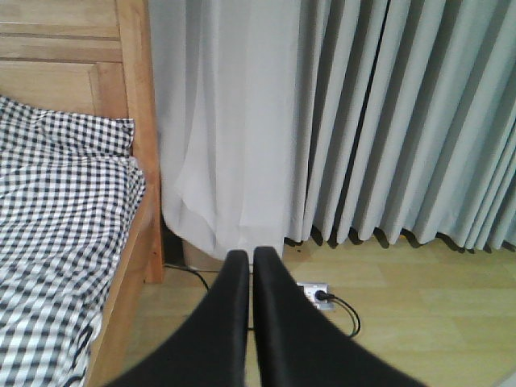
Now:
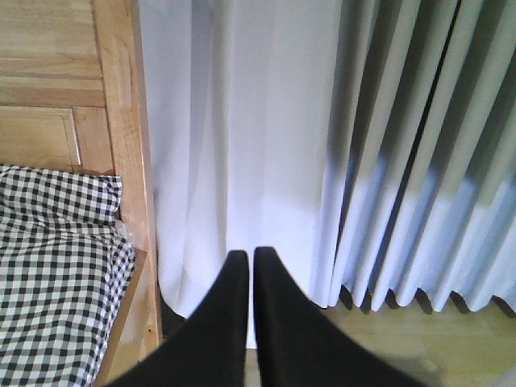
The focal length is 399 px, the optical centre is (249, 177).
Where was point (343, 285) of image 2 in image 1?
[314, 225]
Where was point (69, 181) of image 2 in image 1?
[93, 121]
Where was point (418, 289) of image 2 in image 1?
[376, 228]
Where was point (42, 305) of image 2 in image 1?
[83, 199]
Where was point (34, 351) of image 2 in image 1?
[82, 223]
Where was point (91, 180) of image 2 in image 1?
[110, 121]
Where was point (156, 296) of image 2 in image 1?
[159, 222]
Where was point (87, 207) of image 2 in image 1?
[107, 142]
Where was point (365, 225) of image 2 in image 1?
[330, 170]
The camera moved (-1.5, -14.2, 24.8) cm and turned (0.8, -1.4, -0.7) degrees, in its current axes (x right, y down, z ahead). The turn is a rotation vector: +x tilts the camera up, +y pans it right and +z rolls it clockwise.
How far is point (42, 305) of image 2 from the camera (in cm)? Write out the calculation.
Match in image 1: (83, 199)
Lens distortion: small
Corrected for the turn = (83, 199) rotated by (-0.8, 1.4, 0.7) degrees = (94, 202)
Shift in y = 202 − 305 = -103 px
Pixels from centre = 202 − 177 = 25 px
Depth = (focal length × move down − pixels from centre × move ahead) / shift = (399 × (-14.2) − 25 × 24.8) / (-103) = (-5665.8 − 620) / (-103) = -6285.8 / (-103) = 61.0 cm
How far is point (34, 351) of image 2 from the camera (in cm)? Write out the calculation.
Match in image 1: (82, 223)
Lens distortion: small
Corrected for the turn = (82, 223) rotated by (-0.8, 1.4, 0.7) degrees = (93, 226)
Shift in y = 226 − 351 = -125 px
Pixels from centre = 226 − 177 = 49 px
Depth = (focal length × move down − pixels from centre × move ahead) / shift = (399 × (-14.2) − 49 × 24.8) / (-125) = (-5665.8 − 1215.2) / (-125) = -6881 / (-125) = 55.0 cm
